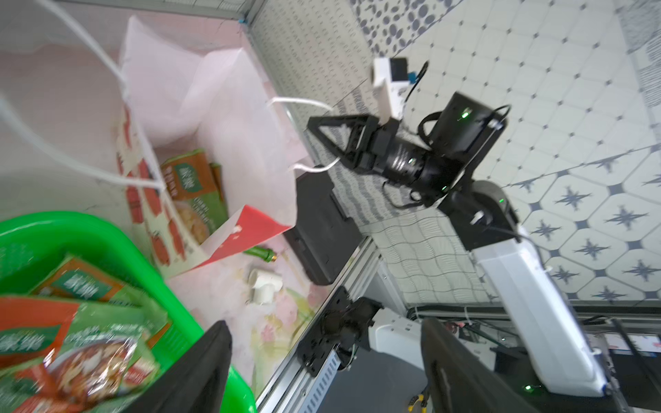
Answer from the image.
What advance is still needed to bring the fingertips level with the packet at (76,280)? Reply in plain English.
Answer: Around 0.132 metres to go.
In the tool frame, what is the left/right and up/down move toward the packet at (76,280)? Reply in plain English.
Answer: The sideways and vertical offset from the gripper's axis to the packet at (76,280) is 0.280 metres to the left and 0.104 metres down.
